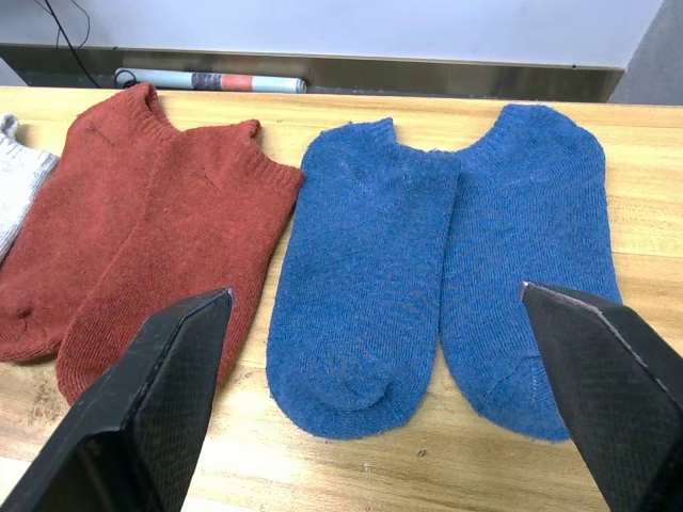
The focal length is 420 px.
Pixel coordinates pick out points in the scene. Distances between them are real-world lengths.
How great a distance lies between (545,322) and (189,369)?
0.246 ft

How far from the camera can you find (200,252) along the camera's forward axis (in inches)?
8.44

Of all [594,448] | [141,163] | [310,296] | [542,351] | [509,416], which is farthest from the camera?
[141,163]

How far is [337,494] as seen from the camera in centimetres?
16.2

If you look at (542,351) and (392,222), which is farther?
(392,222)

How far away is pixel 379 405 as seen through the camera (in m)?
0.166

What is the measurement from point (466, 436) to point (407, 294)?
6.1 centimetres

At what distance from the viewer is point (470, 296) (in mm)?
183

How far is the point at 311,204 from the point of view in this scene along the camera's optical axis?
0.730 feet

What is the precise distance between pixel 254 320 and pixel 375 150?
11.2 centimetres

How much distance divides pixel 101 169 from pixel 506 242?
0.763 feet

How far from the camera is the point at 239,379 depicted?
187mm

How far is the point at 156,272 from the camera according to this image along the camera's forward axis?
0.685 ft

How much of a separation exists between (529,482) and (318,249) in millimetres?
130

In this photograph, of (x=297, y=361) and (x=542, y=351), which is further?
(x=297, y=361)

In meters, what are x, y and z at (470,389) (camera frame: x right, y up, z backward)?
(0.051, -0.054, -0.168)

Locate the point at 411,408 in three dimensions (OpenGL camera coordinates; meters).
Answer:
(0.028, -0.061, -0.167)

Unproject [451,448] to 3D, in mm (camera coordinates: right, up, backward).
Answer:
(43, -76, -164)

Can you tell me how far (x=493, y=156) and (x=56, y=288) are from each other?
235 mm

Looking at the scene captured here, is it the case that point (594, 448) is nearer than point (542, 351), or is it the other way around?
point (594, 448)

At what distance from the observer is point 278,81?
1.180 m

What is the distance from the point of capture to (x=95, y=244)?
0.743ft

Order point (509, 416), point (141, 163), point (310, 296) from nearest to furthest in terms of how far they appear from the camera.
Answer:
point (509, 416) → point (310, 296) → point (141, 163)
